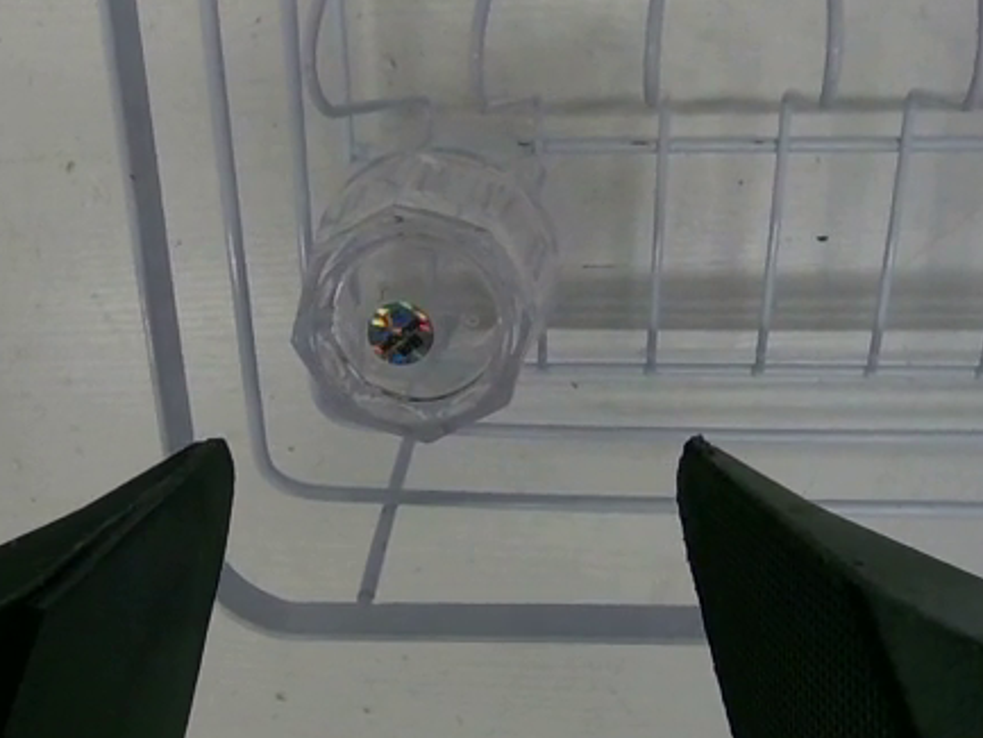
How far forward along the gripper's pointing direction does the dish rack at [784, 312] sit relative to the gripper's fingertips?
9.0 centimeters
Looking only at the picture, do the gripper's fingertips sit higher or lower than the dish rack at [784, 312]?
lower
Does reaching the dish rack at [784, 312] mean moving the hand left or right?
right
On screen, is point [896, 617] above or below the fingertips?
below
